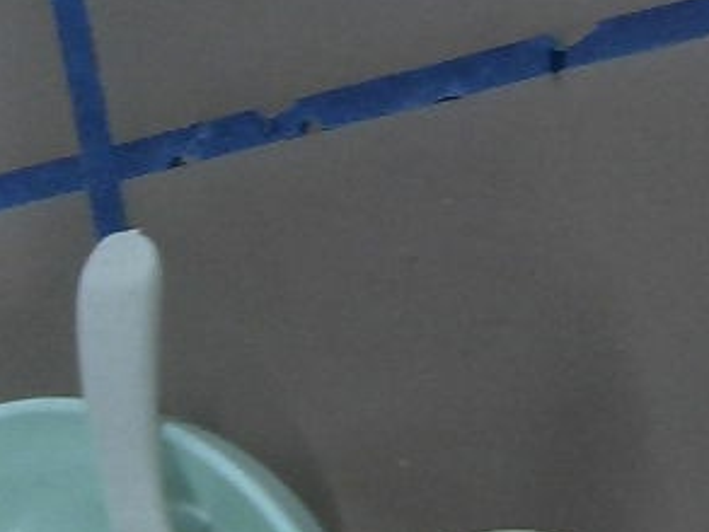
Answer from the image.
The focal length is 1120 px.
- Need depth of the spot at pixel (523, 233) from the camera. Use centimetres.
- about 27.3 centimetres
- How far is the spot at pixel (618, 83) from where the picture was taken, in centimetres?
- about 26.6 centimetres
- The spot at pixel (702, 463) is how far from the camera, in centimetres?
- about 26.0 centimetres
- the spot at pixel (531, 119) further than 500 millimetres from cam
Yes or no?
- no
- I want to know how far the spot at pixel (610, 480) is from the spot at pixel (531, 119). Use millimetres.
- about 89 millimetres
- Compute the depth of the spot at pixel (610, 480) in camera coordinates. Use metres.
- about 0.267 metres
